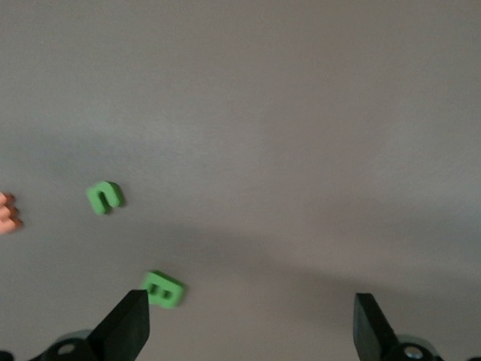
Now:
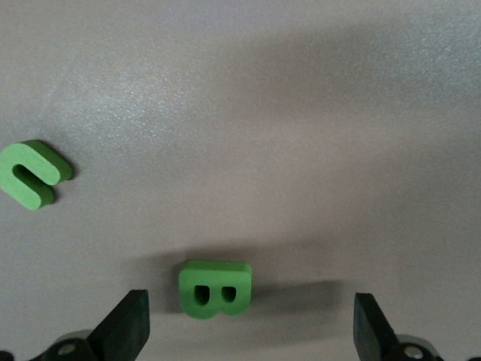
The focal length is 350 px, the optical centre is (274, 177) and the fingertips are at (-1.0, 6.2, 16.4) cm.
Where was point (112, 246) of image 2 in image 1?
[123, 246]
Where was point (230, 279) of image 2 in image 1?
[170, 286]
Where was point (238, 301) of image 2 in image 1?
[172, 301]
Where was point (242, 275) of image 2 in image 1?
[176, 286]
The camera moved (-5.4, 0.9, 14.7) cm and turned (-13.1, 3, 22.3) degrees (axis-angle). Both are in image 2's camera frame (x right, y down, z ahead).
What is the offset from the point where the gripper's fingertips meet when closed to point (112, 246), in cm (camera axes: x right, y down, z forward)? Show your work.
Same point in image 1: (123, 246)
Lens distortion: small
Corrected for the turn = (123, 246) rotated by (13.1, -3, -22.3) degrees = (129, 222)
Shift in y = 222 − 246 = -24 px
Pixels from centre = 222 − 177 = 45 px
Depth = (focal length × move down − pixels from centre × move ahead) / shift = (350 × 0.9 − 45 × 14.7) / (-24) = (315 − 661.5) / (-24) = -346.5 / (-24) = 14.4 cm
Right of the camera = (x − centre x) × depth / focal length = (112 − 274) × 14.4 / 350 = -6.7 cm
Down from the camera = (y − centre y) × depth / focal length = (246 − 177) × 14.4 / 350 = 2.8 cm
Offset = (right, down, depth) − fingertips = (-6.7, 2.8, 14.4) − (-1.0, 6.2, 16.4) = (-5.7, -3.4, -2.0) cm
Between the fingers? no
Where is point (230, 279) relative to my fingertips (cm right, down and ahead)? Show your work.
Same point in image 1: (170, 286)
Lens distortion: small
Corrected for the turn = (170, 286) rotated by (13.1, -3, -22.3) degrees = (189, 238)
Shift in x = 189 − 230 = -41 px
Pixels from centre = 189 − 274 = -85 px
Depth = (focal length × move right − pixels from centre × move ahead) / shift = (350 × (-5.4) − (-85) × 14.7) / (-41) = (-1890 − (-1249.5)) / (-41) = -640.5 / (-41) = 15.6 cm
Right of the camera = (x − centre x) × depth / focal length = (230 − 274) × 15.6 / 350 = -2.0 cm
Down from the camera = (y − centre y) × depth / focal length = (279 − 177) × 15.6 / 350 = 4.5 cm
Offset = (right, down, depth) − fingertips = (-2.0, 4.5, 15.6) − (-1.0, 6.2, 16.4) = (-1.0, -1.7, -0.8) cm
Between the fingers? maybe
